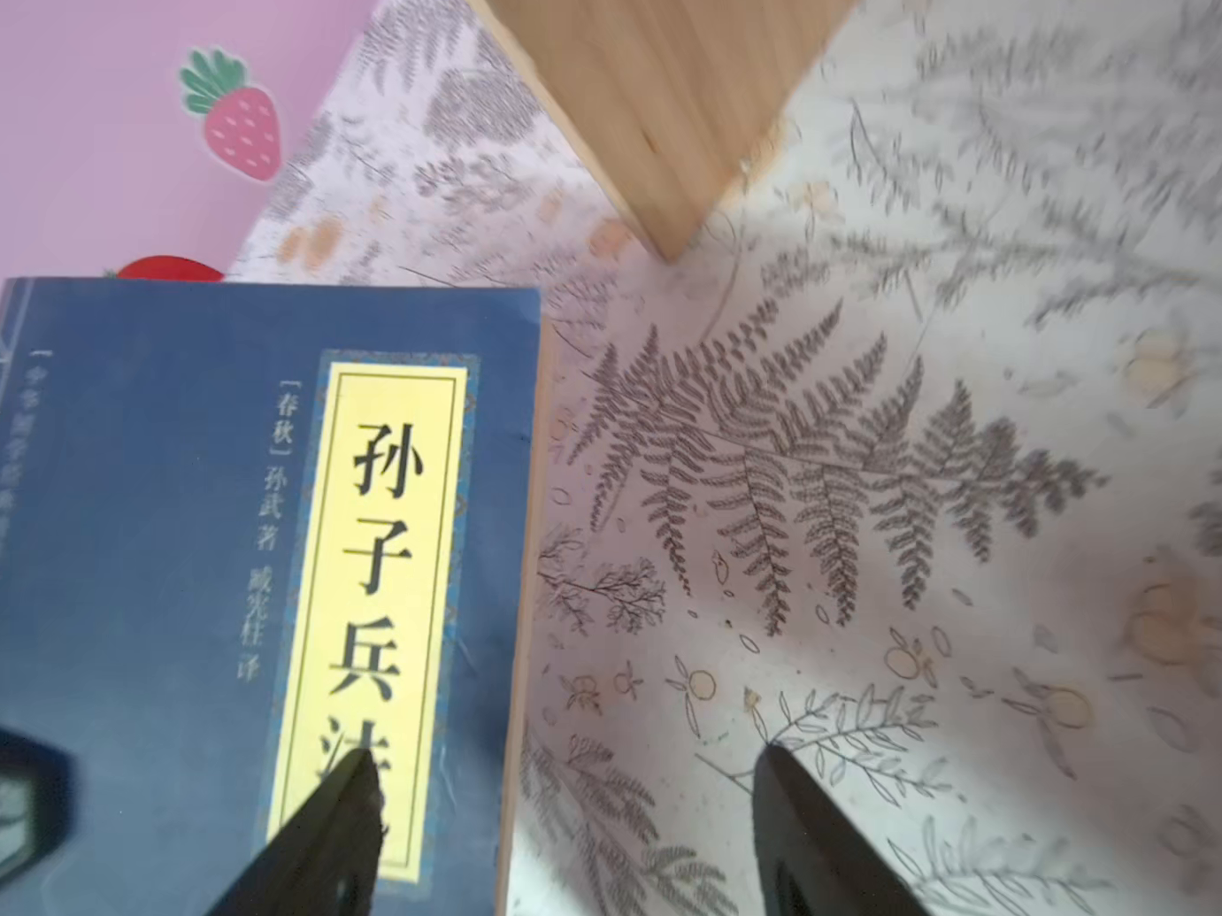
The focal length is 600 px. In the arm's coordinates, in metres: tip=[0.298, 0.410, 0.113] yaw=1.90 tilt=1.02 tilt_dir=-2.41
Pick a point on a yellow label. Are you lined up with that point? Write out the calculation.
Yellow label: at (390, 444)
Going straight down, the gripper lands at: (744, 763)
Gap right in the image: about -0.028 m
Gap up in the image: about 0.056 m
Image right, in the arm's axes = (cos(yaw), sin(yaw)) = (cos(1.90), sin(1.90)) = (-0.323, 0.946)
Image up, in the arm's axes = (-sin(yaw), cos(yaw)) = (-0.946, -0.323)
Move = gap right * image right + gap up * image up = -0.028 * (-0.323, 0.946) + 0.056 * (-0.946, -0.323) = (-0.044, -0.045) m
Goal = tip + move = (0.298, 0.410) + (-0.044, -0.045) = (0.254, 0.365) m
Length of the move = sqrt((-0.044)^2 + (-0.045)^2) = 0.063 m
Lined up (within 0.02 m)? 0.063 >= 0.02, so no
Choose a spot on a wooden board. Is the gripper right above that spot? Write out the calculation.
Wooden board: at (661, 31)
Going straight down, the gripper lands at: (744, 763)
Gap right in the image: about 0.023 m (measured parallel to the ground, though from here the point appears left of the landing spot)
Gap up in the image: about 0.190 m
Image right, in the arm's axes = (cos(yaw), sin(yaw)) = (cos(1.90), sin(1.90)) = (-0.323, 0.946)
Image up, in the arm's axes = (-sin(yaw), cos(yaw)) = (-0.946, -0.323)
Move = gap right * image right + gap up * image up = 0.023 * (-0.323, 0.946) + 0.190 * (-0.946, -0.323) = (-0.187, -0.040) m
Goal = tip + move = (0.298, 0.410) + (-0.187, -0.040) = (0.111, 0.370) m
Length of the move = sqrt((-0.187)^2 + (-0.040)^2) = 0.191 m
Lined up (within 0.02 m)? 0.191 >= 0.02, so no
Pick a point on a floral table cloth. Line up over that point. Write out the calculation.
Floral table cloth: at (986, 492)
Going straight down, the gripper lands at: (744, 763)
Gap right in the image: about 0.075 m
Gap up in the image: about 0.061 m
Image right, in the arm's axes = (cos(yaw), sin(yaw)) = (cos(1.90), sin(1.90)) = (-0.323, 0.946)
Image up, in the arm's axes = (-sin(yaw), cos(yaw)) = (-0.946, -0.323)
Move = gap right * image right + gap up * image up = 0.075 * (-0.323, 0.946) + 0.061 * (-0.946, -0.323) = (-0.082, 0.051) m
Goal = tip + move = (0.298, 0.410) + (-0.082, 0.051) = (0.216, 0.461) m
Length of the move = sqrt((-0.082)^2 + 0.051^2) = 0.097 m
Lined up already (within 0.02 m)? 0.097 >= 0.02, so no
